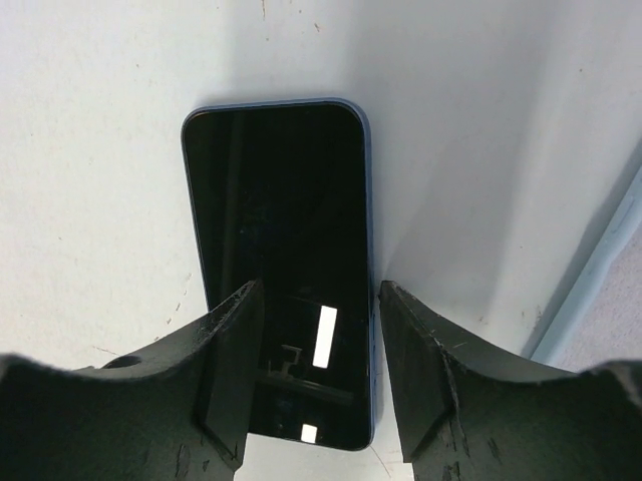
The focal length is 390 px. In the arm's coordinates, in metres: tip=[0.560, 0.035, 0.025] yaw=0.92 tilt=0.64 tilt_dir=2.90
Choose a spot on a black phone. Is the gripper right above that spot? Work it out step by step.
Black phone: pixel (279, 170)
Where the gripper would land: (323, 285)
Error right in the image ≈ -0.017 m
Error up in the image ≈ 0.044 m
Image right, in the arm's axes = (cos(yaw), sin(yaw)) = (cos(0.92), sin(0.92)) = (0.606, 0.796)
Image up, in the arm's axes = (-sin(yaw), cos(yaw)) = (-0.796, 0.606)
Move = error right × image right + error up × image up = -0.017 × (0.606, 0.796) + 0.044 × (-0.796, 0.606) = (-0.045, 0.013) m
Goal = tip + move = (0.560, 0.035) + (-0.045, 0.013) = (0.515, 0.048) m
Length of the move = √((-0.045)² + 0.013²) = 0.047 m
Lined up (within 0.02 m)? 0.047 ≥ 0.02, so no
